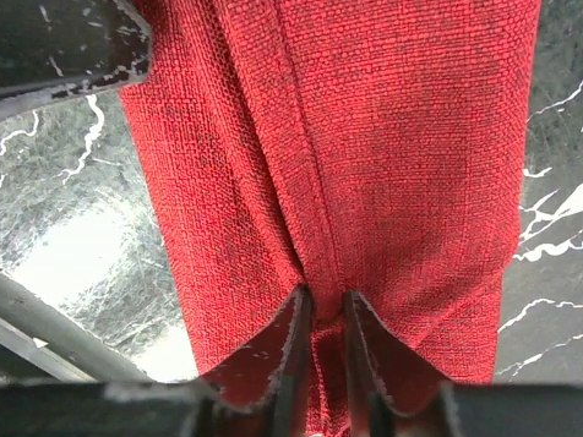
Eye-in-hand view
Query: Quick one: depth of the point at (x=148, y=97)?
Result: In this image, the depth of the point at (x=148, y=97) is roughly 0.121 m.
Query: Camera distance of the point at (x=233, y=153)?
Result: The distance between the lens and the point at (x=233, y=153) is 0.122 m.
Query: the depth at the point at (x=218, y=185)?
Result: Measured from the camera, the point at (x=218, y=185) is 0.128 m away.
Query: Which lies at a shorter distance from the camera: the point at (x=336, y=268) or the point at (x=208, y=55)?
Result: Between the point at (x=336, y=268) and the point at (x=208, y=55), the one that comes first in depth is the point at (x=208, y=55).
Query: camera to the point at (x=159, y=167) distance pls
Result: Along the camera's viewing axis, the point at (x=159, y=167) is 0.129 m out.
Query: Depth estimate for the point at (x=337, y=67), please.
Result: From the viewpoint of this photo, the point at (x=337, y=67) is 0.113 m away.
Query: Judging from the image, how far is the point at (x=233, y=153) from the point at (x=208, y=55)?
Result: Straight-line distance, the point at (x=233, y=153) to the point at (x=208, y=55): 0.023 m.
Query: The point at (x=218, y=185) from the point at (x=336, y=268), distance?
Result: The vector from the point at (x=218, y=185) to the point at (x=336, y=268) has a length of 0.040 m.
